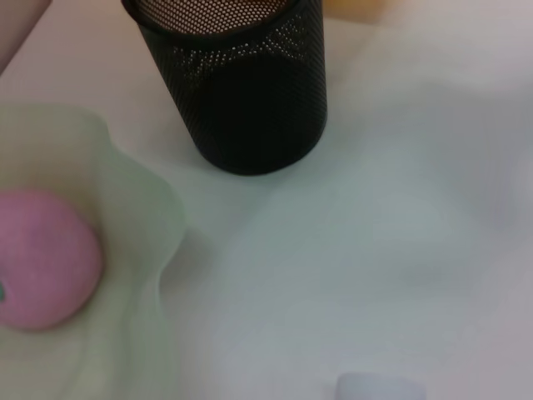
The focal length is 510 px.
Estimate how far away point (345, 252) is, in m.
0.245
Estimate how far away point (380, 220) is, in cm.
25.0
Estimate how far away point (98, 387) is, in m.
0.233
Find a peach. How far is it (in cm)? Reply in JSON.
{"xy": [42, 258], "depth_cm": 22.0}
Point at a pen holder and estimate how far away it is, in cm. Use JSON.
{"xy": [236, 84], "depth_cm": 20.7}
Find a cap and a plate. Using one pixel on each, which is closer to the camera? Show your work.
Cap: pixel (379, 388), depth ≈ 21.5 cm
Plate: pixel (125, 249), depth ≈ 24.6 cm
Comparison: 21.5 < 24.6
Answer: cap
